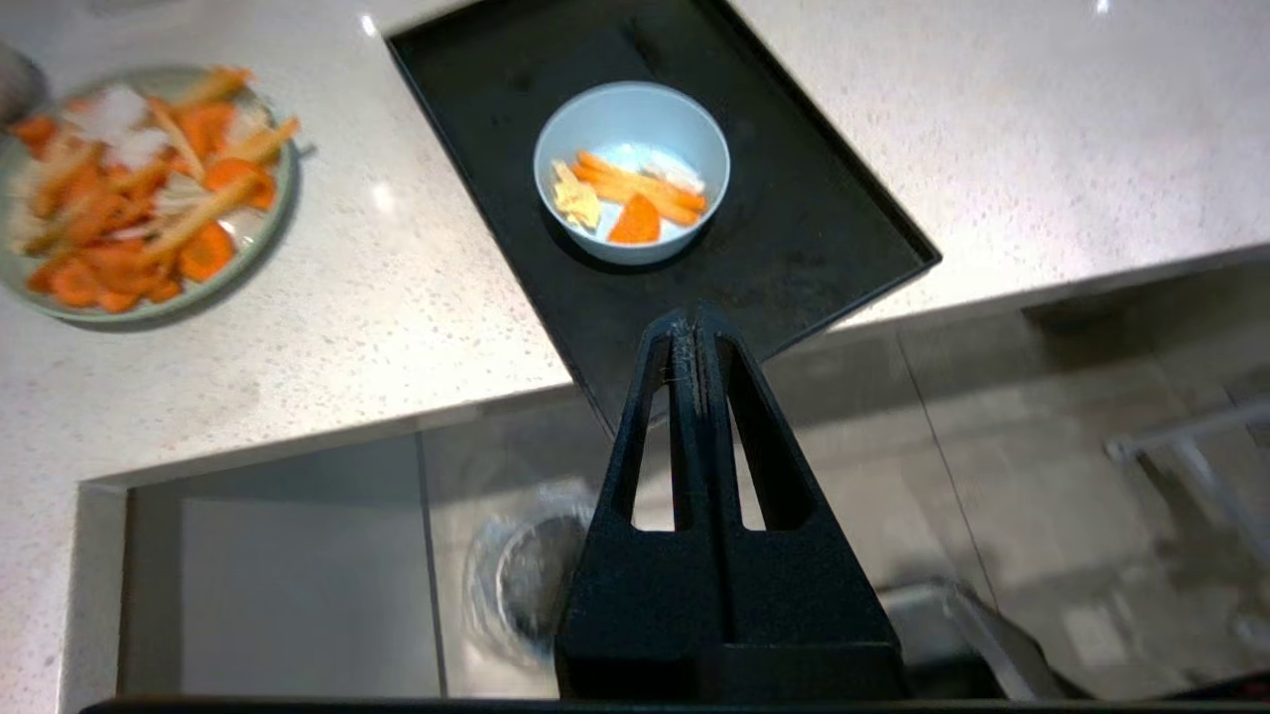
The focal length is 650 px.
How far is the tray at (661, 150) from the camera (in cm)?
47.7
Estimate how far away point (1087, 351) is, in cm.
128.3
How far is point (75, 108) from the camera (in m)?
0.432
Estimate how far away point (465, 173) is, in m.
0.435
